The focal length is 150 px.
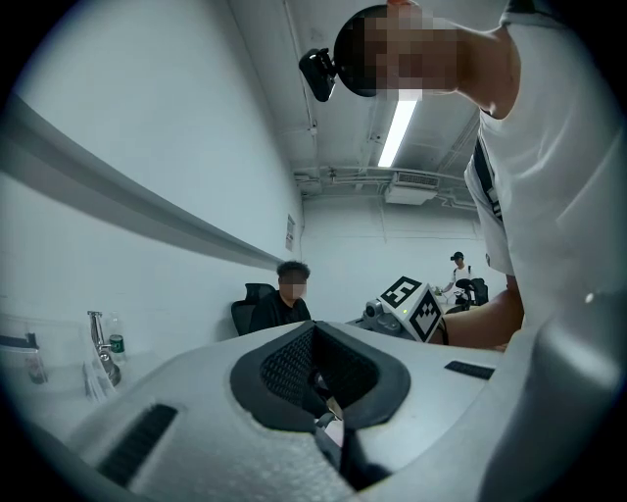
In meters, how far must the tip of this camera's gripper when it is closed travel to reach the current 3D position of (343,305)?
2.639

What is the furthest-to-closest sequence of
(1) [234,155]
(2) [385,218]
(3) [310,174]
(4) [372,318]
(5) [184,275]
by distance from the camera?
(2) [385,218] > (3) [310,174] > (1) [234,155] > (5) [184,275] > (4) [372,318]

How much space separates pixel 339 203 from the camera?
2897mm

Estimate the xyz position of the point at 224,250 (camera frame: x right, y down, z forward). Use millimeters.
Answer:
(-689, 6, 1057)

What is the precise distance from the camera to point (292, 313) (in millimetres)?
1001

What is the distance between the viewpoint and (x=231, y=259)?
1.143m

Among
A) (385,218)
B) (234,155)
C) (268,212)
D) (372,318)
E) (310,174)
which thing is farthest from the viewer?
(385,218)

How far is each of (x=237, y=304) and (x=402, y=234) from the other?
2929mm

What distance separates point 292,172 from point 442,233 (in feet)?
10.611

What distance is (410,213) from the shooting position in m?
2.715

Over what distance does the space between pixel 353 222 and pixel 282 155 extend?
1727mm

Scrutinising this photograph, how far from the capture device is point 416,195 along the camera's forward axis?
2.296 meters

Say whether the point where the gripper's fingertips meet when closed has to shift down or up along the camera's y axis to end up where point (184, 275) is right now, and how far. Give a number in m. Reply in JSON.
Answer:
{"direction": "down", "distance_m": 0.095}

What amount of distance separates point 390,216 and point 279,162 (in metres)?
2.277

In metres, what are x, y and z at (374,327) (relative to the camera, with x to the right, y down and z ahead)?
(0.090, 0.115, 0.194)

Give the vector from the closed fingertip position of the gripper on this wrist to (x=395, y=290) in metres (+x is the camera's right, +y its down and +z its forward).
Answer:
(0.116, 0.009, 0.094)

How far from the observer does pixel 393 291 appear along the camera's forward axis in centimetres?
20.5

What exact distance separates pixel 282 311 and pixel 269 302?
0.351 ft

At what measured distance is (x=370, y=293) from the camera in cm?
251.3

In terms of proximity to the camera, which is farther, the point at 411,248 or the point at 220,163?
the point at 411,248

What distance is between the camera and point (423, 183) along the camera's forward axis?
204.3 cm

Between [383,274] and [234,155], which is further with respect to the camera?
[383,274]

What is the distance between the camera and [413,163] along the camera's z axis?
215.7 cm

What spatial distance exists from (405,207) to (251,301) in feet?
10.491

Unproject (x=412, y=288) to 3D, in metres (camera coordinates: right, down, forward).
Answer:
(0.136, 0.054, 0.178)

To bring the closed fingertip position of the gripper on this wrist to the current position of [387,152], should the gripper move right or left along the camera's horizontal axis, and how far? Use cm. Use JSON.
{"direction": "right", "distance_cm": 91.6}

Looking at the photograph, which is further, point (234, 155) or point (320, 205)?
point (320, 205)
